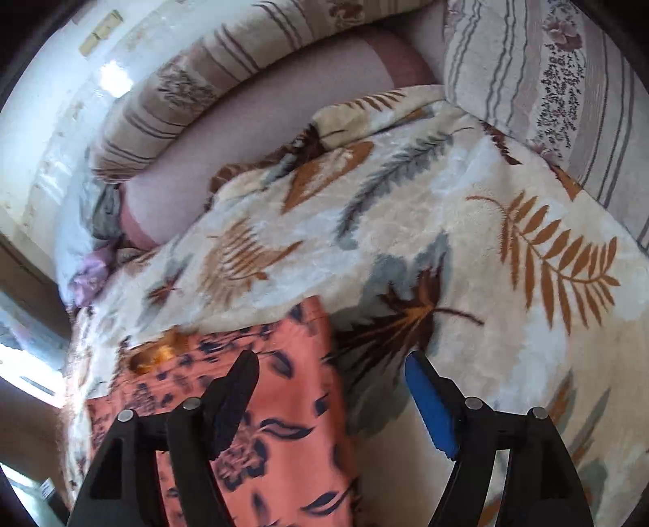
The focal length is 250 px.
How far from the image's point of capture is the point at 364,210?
0.27 m

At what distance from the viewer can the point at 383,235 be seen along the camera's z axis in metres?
0.24

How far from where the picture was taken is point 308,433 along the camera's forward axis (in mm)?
148

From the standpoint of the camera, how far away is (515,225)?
0.19 meters

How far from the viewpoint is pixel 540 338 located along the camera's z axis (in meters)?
0.14

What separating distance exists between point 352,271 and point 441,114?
33.7cm

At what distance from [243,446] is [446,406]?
6.56 inches

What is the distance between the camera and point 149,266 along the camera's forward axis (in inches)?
17.52

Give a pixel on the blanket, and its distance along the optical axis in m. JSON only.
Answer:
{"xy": [486, 251], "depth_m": 0.189}

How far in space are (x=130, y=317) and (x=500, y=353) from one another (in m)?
0.57

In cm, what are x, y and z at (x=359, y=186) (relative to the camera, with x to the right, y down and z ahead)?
(4.0, -12.7, 30.1)

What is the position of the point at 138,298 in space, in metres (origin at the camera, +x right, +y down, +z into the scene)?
(-0.384, 0.026, 0.398)

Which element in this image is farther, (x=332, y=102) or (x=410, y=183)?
(x=332, y=102)

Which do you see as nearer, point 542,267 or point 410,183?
point 542,267

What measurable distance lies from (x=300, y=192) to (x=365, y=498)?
1.213 feet

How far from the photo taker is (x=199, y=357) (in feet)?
0.77

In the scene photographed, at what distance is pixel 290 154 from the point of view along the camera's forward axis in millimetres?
376

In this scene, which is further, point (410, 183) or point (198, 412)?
point (410, 183)
